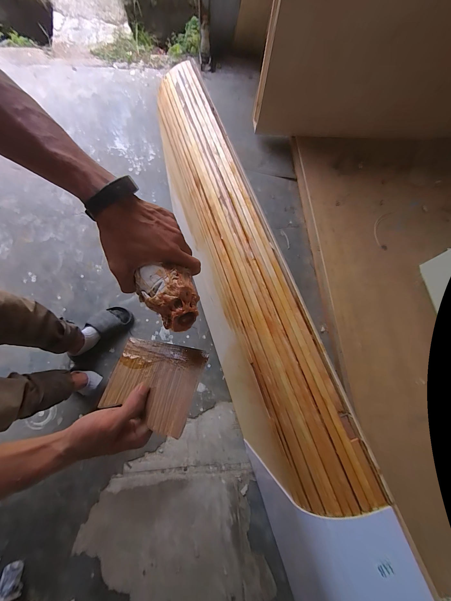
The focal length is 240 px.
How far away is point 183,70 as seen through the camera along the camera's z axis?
631mm

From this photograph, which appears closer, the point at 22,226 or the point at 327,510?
the point at 327,510

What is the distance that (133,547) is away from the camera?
77.7 centimetres

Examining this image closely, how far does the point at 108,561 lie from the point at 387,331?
52.15 inches

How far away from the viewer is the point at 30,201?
1.17m

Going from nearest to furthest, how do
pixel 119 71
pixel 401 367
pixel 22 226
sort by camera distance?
pixel 401 367 < pixel 22 226 < pixel 119 71

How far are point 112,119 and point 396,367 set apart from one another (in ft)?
6.42

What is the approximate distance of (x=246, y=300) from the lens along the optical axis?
46.5cm

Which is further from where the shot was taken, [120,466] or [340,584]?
[120,466]

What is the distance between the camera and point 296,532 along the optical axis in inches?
29.80

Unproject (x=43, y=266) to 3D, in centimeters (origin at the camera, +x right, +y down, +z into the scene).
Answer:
(-83.3, -15.4, 107.8)

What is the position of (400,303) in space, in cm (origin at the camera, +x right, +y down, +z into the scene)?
(78.9, 1.4, 106.3)

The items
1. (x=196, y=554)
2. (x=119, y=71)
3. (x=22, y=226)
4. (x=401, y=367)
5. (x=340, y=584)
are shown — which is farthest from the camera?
(x=119, y=71)

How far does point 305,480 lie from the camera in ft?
1.26

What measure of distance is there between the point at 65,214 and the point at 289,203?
1.14 metres

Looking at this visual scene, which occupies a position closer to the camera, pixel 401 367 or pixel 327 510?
pixel 327 510

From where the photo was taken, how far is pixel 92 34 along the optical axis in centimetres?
162.9

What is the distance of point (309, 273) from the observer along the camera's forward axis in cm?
114.4

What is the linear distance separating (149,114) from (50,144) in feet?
5.12

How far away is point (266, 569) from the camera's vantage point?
763 mm

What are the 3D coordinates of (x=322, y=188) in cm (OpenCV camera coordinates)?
(52.1, -60.0, 126.2)

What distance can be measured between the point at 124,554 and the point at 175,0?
124.31 inches

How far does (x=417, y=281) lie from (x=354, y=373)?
566 mm
